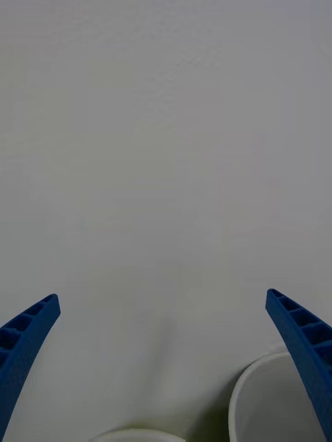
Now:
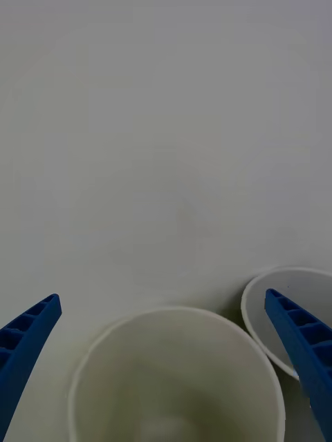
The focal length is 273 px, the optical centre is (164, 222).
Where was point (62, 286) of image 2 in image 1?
out of view
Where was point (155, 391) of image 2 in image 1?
out of view
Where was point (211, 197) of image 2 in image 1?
[183, 282]
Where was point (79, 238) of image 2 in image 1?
out of view
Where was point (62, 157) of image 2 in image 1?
out of view
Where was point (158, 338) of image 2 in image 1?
out of view
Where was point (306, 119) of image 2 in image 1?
[305, 173]
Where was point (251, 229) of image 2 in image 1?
[237, 315]
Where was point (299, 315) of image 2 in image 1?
on the gripper
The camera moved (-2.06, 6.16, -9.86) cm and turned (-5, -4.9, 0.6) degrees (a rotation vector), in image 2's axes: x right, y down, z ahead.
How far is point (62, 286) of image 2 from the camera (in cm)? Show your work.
Same point in image 1: out of view, so can't triangulate
Estimated depth ≈ 30.0 cm
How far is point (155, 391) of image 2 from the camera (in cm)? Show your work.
Same point in image 1: out of view, so can't triangulate
Estimated depth ≈ 36.4 cm
